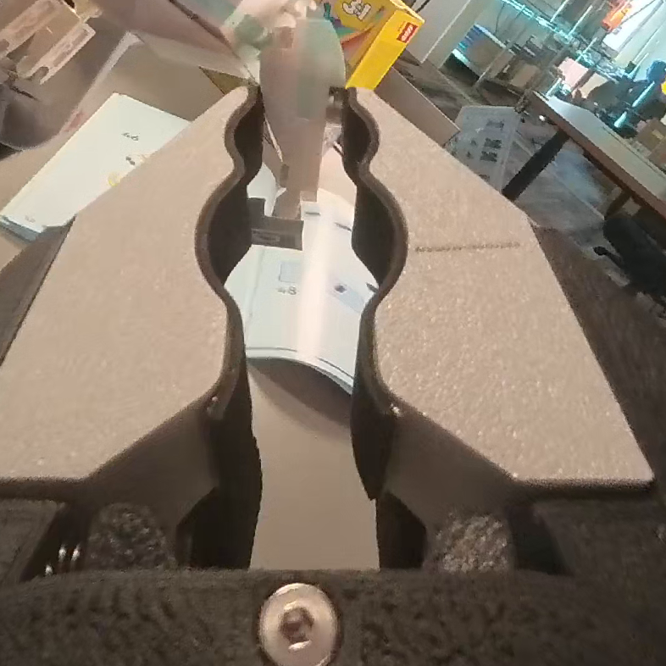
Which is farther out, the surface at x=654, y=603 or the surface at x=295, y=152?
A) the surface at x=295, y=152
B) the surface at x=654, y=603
A)

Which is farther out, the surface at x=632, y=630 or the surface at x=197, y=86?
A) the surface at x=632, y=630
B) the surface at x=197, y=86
B)

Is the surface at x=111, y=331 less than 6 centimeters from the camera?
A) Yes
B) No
B)

